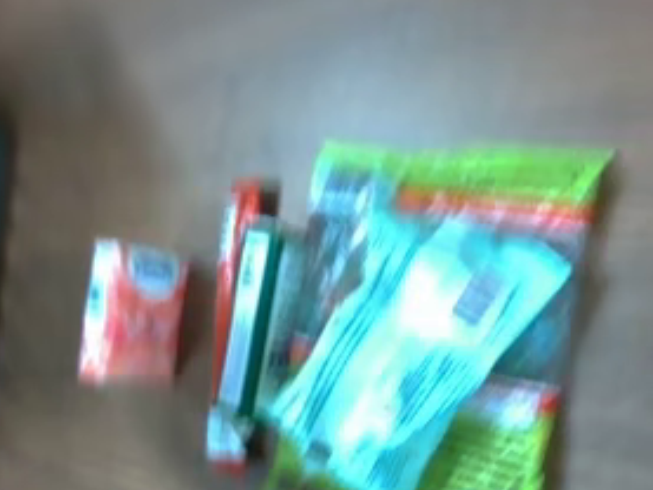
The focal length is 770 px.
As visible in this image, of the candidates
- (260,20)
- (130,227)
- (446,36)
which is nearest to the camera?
(446,36)

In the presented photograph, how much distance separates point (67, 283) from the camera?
533 mm

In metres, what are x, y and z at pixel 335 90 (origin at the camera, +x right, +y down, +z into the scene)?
(0.005, -0.079, 0.395)

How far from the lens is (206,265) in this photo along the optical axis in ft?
1.447

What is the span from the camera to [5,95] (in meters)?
0.631

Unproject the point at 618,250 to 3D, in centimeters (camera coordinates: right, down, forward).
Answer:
(11.1, 0.2, 28.9)

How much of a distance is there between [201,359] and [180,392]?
0.085ft

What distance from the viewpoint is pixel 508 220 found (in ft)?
0.996

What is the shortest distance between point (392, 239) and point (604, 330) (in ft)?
0.289

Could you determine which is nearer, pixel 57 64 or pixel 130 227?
pixel 130 227

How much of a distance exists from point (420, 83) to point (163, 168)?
19.0 cm

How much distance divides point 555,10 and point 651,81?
0.055 m

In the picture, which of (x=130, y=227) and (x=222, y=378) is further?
(x=130, y=227)

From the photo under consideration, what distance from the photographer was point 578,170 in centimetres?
29.4

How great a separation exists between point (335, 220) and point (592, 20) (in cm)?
13.7

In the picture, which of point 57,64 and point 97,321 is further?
point 57,64

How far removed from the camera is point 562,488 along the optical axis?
29.1 centimetres

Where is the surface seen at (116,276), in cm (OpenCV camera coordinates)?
(-11.1, 1.7, 40.8)

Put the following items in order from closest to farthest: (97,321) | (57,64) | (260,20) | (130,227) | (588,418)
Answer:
(588,418) < (97,321) < (260,20) < (130,227) < (57,64)

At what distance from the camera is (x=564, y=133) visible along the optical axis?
0.310m

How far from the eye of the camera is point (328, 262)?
352 millimetres

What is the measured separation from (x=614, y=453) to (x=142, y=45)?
0.389 meters

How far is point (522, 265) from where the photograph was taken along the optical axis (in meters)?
0.289
